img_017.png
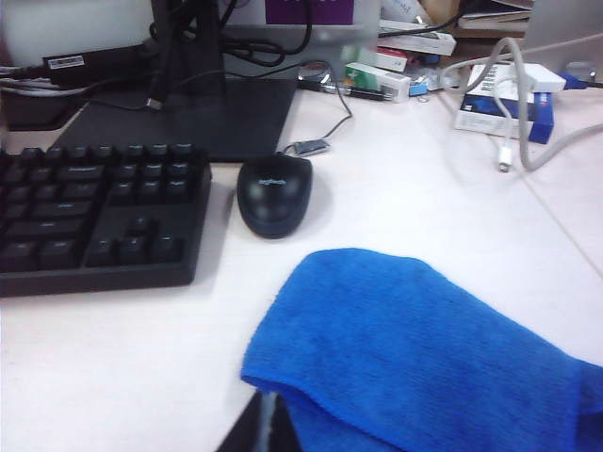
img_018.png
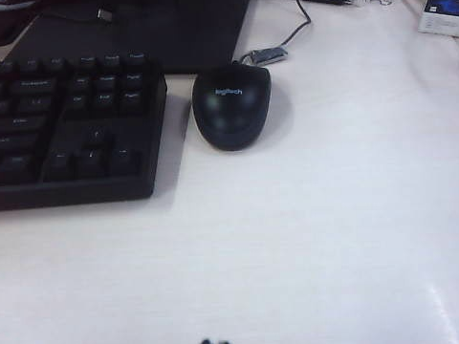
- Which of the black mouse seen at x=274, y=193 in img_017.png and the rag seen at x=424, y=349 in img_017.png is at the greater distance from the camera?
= black mouse
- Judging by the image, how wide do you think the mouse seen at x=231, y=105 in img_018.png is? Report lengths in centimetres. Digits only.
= 5.8
